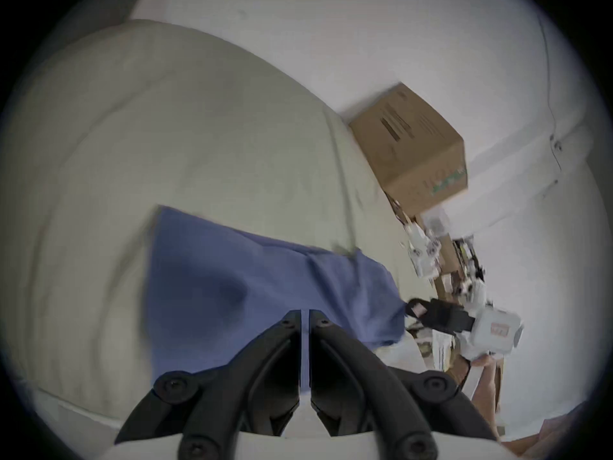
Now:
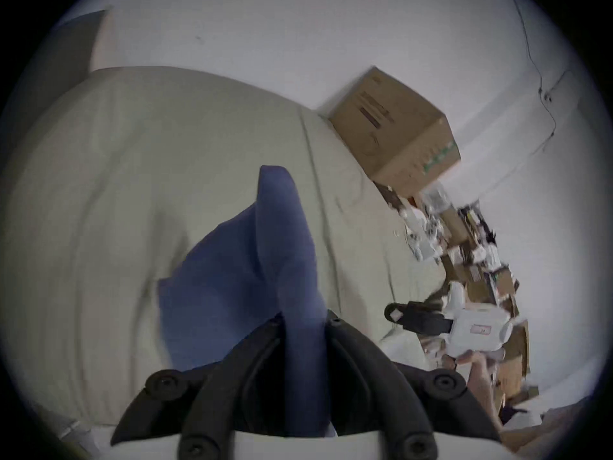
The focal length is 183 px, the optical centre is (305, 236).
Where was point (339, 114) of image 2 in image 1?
[359, 122]
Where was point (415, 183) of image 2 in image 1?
[421, 202]
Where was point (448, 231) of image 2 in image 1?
[442, 258]
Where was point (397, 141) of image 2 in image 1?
[414, 156]
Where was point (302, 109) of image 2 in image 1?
[326, 107]
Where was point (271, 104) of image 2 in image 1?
[301, 94]
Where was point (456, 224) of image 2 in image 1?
[450, 253]
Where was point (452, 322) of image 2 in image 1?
[474, 320]
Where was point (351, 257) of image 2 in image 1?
[368, 251]
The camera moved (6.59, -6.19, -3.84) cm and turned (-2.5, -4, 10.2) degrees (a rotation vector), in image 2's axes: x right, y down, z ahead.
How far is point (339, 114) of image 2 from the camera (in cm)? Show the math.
Match in image 1: (359, 122)
Lens distortion: too large to triangulate
Estimated depth ≈ 100.3 cm
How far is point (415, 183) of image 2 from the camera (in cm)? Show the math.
Match in image 1: (421, 202)
Lens distortion: too large to triangulate
Estimated depth ≈ 97.1 cm
